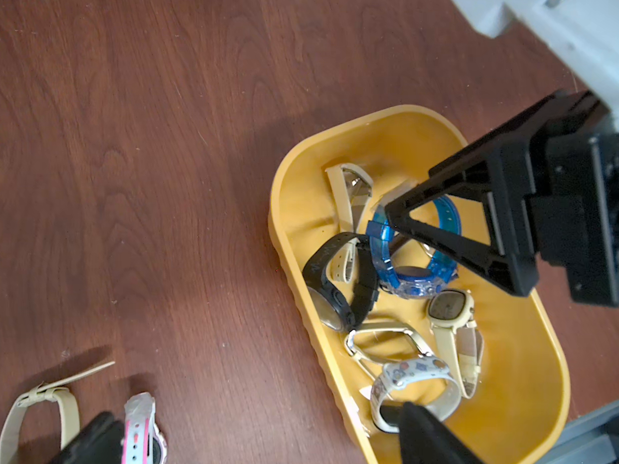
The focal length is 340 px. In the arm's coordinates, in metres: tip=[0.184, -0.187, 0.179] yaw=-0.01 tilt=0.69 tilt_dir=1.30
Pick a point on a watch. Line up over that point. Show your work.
Watch: at (343, 316)
Where the gripper would land: (220, 340)
Offset right in the picture ≈ 0.090 m
Offset up in the picture ≈ 0.017 m
Picture right, in the arm's axes = (cos(yaw), sin(yaw)) = (cos(-0.01), sin(-0.01)) = (1.000, -0.010)
Picture up, in the arm's axes = (-sin(yaw), cos(yaw)) = (0.010, 1.000)
Move = offset right * picture right + offset up * picture up = 0.090 * (1.000, -0.010) + 0.017 * (0.010, 1.000) = (0.090, 0.016) m
Goal = tip + move = (0.184, -0.187) + (0.090, 0.016) = (0.274, -0.171) m
Distance to move = sqrt(0.090^2 + 0.016^2) = 0.091 m
Lined up before the move (within 0.02 m)? 0.091 >= 0.02, so no
